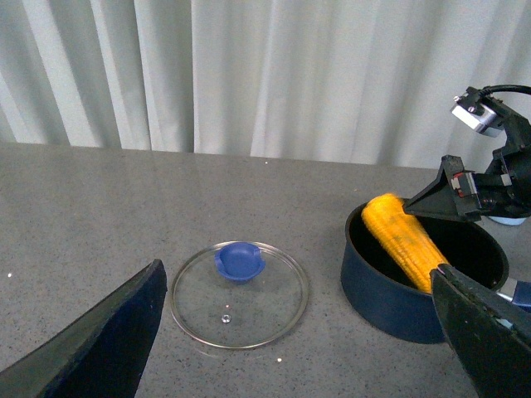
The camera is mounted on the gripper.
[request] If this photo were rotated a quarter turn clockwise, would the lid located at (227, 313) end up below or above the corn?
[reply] Above.
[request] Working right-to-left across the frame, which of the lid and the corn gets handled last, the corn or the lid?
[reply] The lid.
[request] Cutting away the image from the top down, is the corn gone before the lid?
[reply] Yes.
